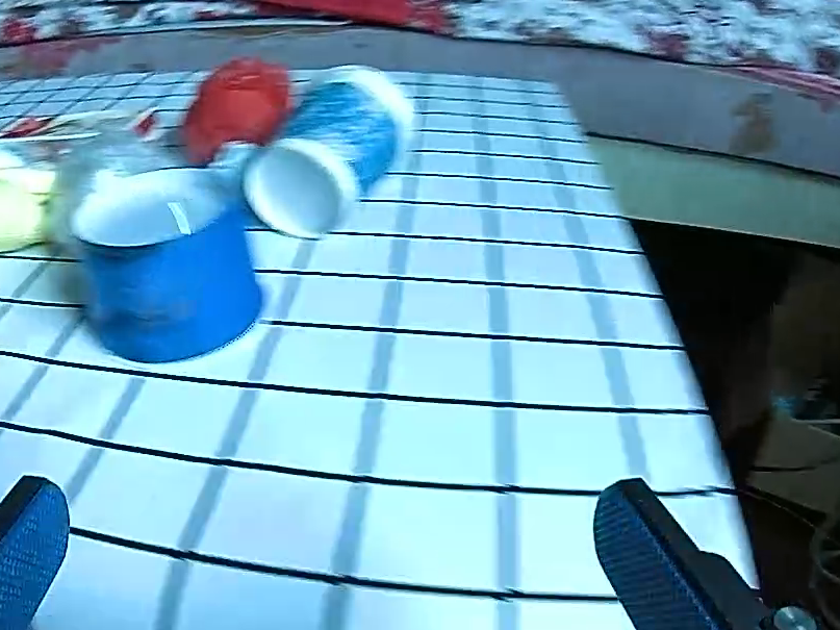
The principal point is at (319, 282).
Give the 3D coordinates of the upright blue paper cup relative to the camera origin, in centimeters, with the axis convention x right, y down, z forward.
(-5.6, -0.9, 22.9)
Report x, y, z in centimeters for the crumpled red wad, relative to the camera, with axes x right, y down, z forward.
(-5.1, -11.7, 36.6)
